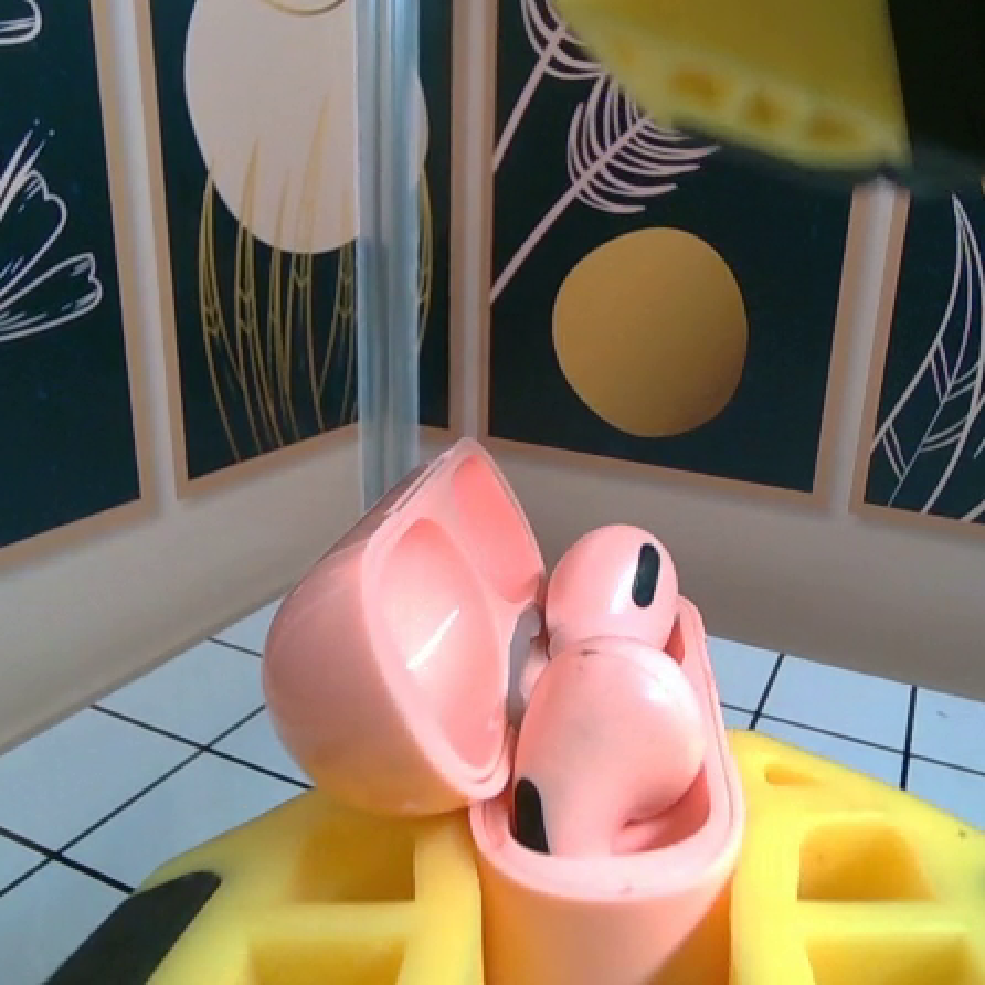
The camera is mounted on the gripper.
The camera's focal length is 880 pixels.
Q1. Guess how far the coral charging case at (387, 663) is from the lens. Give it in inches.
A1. 2.3

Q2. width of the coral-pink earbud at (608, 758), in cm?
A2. 1.4

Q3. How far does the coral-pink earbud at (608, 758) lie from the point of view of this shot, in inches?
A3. 2.5

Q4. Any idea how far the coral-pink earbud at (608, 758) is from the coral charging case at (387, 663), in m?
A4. 0.018

